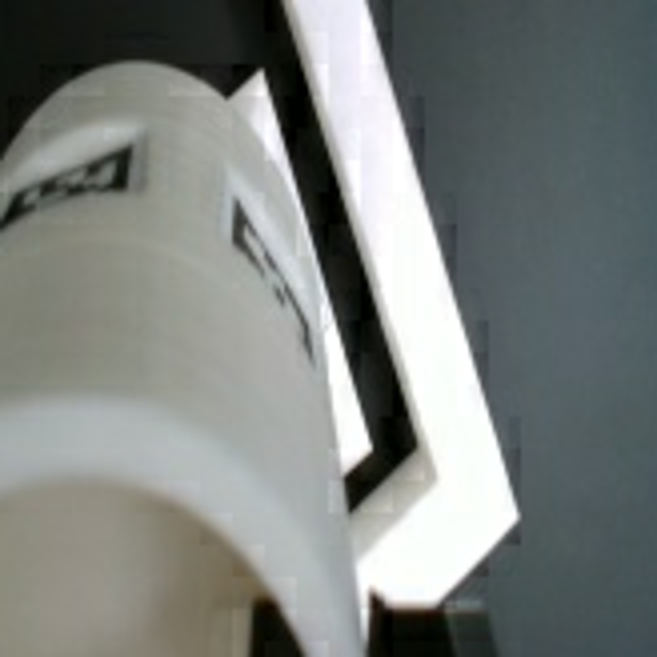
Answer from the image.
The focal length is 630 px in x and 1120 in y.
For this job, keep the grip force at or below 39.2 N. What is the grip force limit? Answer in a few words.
39.2 N
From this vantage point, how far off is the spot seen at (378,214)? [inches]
about 7.8in
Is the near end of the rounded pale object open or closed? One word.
Open
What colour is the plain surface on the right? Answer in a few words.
Dark grey
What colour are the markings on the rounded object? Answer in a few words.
Black or dark
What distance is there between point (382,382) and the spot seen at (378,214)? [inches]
about 1.8in
